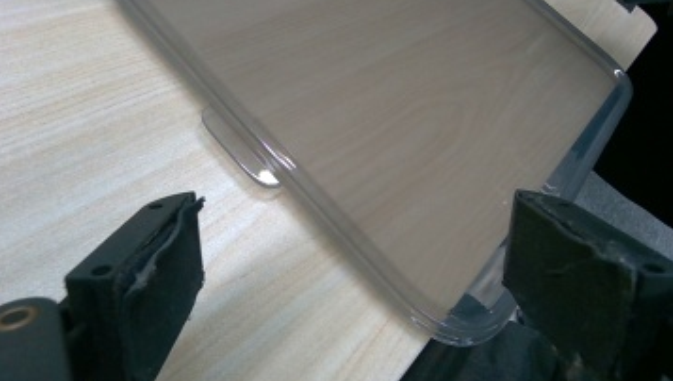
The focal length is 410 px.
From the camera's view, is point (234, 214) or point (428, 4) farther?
point (428, 4)

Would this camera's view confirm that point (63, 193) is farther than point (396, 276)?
No

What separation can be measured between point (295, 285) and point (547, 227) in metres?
0.086

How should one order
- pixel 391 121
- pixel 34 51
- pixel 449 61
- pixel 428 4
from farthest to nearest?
1. pixel 428 4
2. pixel 449 61
3. pixel 391 121
4. pixel 34 51

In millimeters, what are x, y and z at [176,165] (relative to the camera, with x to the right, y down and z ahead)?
(-59, -9, 146)

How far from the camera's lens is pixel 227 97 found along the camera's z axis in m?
0.173

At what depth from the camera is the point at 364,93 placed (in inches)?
8.37

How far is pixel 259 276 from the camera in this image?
5.42 inches

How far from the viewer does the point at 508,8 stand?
1.166ft

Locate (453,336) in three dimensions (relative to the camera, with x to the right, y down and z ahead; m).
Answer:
(0.044, 0.055, 0.157)

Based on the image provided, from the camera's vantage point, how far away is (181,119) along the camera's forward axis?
0.158 meters

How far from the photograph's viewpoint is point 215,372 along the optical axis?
0.385ft

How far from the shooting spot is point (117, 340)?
0.062 meters

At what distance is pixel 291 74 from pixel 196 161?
0.234 feet

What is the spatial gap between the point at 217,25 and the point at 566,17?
0.336m

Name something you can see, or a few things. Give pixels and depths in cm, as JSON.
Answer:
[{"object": "lid", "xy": [376, 78], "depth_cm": 22.4}]

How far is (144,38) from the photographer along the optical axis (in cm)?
17.2

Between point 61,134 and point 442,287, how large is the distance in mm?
152
